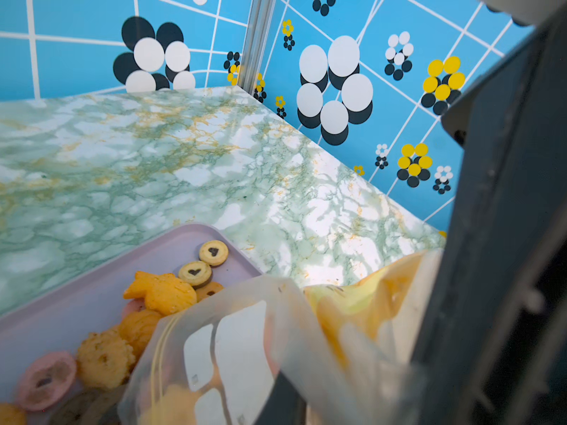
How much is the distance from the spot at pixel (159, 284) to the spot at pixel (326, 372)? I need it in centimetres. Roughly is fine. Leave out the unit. 20
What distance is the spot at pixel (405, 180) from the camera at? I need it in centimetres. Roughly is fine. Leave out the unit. 56
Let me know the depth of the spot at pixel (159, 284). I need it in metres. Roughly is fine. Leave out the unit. 0.23
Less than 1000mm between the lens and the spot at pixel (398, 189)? yes
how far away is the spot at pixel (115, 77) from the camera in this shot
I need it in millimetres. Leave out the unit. 451
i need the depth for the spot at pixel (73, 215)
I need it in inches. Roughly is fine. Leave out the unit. 11
